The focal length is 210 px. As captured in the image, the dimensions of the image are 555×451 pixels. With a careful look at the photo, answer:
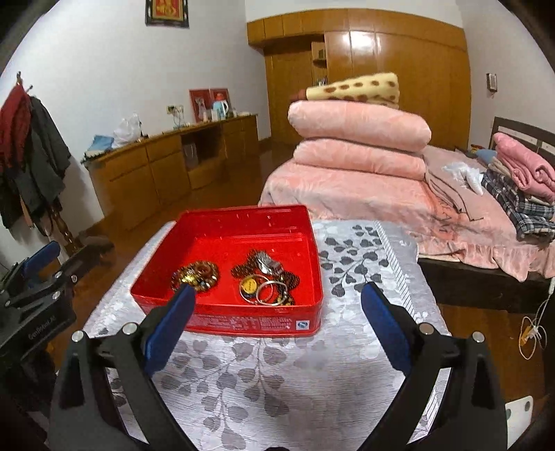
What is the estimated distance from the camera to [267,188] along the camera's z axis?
86.7 centimetres

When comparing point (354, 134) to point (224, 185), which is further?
point (224, 185)

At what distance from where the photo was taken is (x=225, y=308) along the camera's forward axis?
0.211 metres

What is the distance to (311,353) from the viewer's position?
0.719 ft

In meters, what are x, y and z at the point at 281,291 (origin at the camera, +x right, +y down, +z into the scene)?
(0.004, 0.091, 0.296)

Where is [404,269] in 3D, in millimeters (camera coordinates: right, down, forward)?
(216, 71, 317)

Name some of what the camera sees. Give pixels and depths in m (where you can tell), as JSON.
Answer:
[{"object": "cable", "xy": [534, 333]}, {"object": "coiled bead bracelet", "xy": [198, 274]}, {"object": "red tin tray", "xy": [243, 324], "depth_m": 0.226}, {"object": "grey leaf-patterned cloth", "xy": [278, 375], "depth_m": 0.199}]

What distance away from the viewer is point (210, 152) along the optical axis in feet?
7.403

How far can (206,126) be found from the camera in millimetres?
1818

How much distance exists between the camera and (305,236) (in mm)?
418

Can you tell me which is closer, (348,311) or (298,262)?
(348,311)

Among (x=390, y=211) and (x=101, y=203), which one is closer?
(x=390, y=211)

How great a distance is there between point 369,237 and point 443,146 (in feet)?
10.668

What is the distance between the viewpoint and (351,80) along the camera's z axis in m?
0.762

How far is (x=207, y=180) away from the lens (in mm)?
2026

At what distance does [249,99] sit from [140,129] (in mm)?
2278

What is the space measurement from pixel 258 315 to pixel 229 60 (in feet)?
11.345

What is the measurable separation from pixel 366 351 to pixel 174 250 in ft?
1.137
